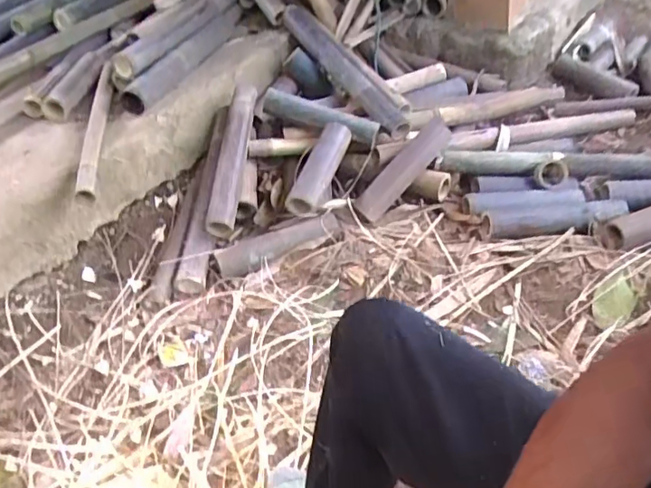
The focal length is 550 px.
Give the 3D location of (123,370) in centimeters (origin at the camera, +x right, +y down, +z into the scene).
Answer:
(-42.4, 26.5, 115.1)

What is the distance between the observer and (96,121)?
1395mm

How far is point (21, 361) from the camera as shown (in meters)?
1.154

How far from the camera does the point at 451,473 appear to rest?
527 millimetres

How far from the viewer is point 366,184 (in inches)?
59.73

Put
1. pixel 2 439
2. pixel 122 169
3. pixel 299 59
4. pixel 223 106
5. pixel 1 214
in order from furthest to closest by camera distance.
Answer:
pixel 299 59
pixel 223 106
pixel 122 169
pixel 1 214
pixel 2 439

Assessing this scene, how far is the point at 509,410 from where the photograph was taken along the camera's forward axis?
21.13 inches

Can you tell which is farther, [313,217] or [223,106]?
[223,106]

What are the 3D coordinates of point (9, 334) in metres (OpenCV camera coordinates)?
(-0.679, 0.195, 1.177)

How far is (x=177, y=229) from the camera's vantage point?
142.4 centimetres

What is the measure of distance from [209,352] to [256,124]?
28.72 inches

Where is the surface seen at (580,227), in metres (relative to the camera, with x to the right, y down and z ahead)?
(0.638, -0.042, 1.374)

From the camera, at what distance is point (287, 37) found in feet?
5.940

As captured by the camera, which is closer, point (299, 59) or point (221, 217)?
point (221, 217)

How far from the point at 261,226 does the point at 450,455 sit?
983mm

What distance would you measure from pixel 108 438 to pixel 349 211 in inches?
30.58

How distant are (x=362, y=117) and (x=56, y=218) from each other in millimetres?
852

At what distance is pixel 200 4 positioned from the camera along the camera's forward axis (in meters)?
1.729

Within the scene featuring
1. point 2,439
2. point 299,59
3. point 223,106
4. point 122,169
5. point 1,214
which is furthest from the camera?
point 299,59

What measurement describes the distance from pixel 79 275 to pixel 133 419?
1.392 feet

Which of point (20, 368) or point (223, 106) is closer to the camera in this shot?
point (20, 368)

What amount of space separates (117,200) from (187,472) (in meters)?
0.733

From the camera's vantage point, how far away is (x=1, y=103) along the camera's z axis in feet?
4.780
